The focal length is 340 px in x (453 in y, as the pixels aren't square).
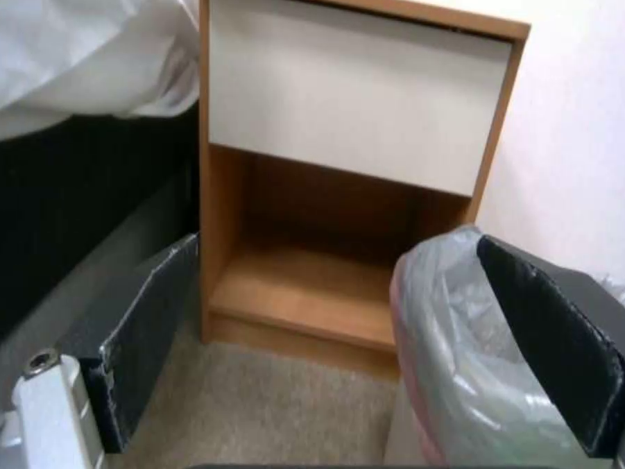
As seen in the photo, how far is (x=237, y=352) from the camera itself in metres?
0.573

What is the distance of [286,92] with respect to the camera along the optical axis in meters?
0.422

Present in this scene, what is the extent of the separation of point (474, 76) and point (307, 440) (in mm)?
418

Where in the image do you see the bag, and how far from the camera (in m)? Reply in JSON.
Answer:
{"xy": [459, 377], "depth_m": 0.219}

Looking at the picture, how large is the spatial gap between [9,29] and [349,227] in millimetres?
669

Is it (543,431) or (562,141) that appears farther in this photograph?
(562,141)

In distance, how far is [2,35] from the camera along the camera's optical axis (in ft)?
0.598

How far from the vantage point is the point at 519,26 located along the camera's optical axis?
366mm

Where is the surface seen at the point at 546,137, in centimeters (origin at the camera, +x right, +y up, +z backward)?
(50.2, 15.6, -72.6)

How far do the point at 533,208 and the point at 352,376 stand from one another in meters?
0.538

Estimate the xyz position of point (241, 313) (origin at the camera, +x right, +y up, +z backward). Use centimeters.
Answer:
(-11.8, -9.7, -55.4)

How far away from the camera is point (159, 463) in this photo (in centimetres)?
43.0

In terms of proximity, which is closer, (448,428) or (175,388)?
(448,428)

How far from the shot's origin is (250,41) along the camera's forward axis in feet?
1.333

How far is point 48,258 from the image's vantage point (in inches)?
12.37

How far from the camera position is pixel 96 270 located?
1.394 ft

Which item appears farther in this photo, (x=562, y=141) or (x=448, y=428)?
(x=562, y=141)

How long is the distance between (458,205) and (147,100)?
17.02 inches
